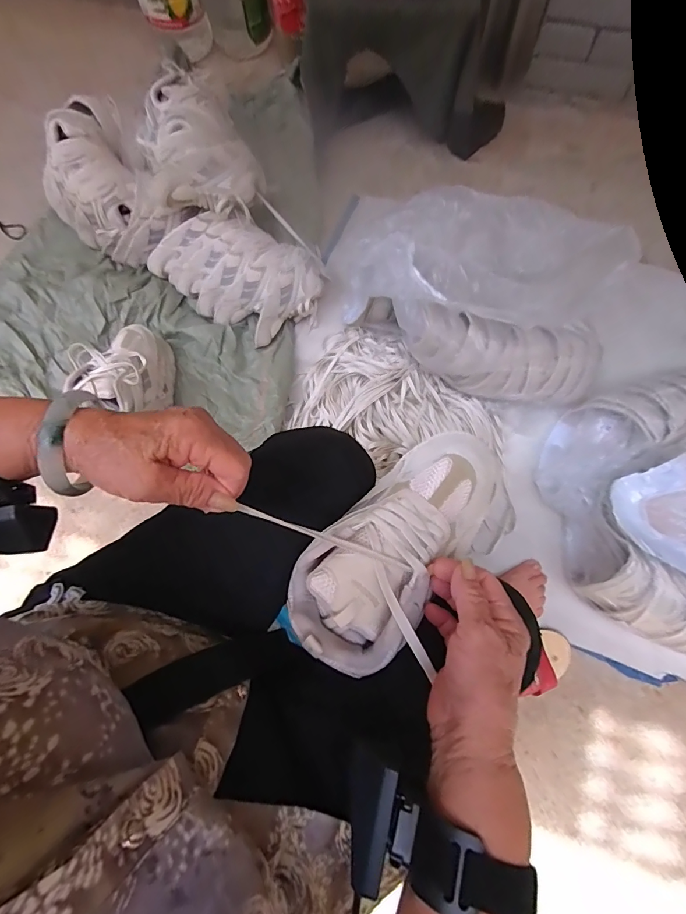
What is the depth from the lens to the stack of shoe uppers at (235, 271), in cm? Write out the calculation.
Opposite edges: (167, 232), (309, 315)
Real span across the view ≈ 33.7 cm
Apparent span = √((309 - 167)² + (315 - 232)²) = 164 px
Focal length ≈ 410 px
Distance from the camera = focal length × real span / apparent span = 410 × 33.7 / 164 = 84.3 cm
